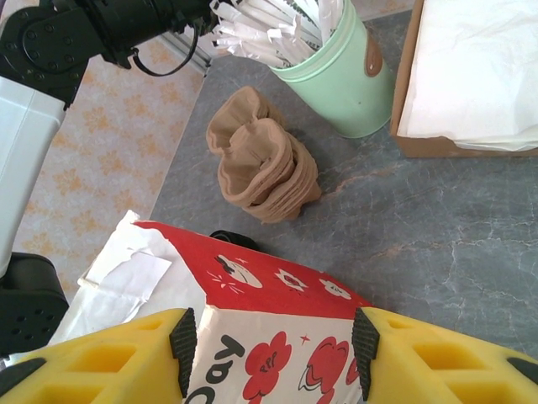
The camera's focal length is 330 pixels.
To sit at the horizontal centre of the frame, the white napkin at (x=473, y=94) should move left.
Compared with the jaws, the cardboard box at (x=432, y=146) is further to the right in the image.
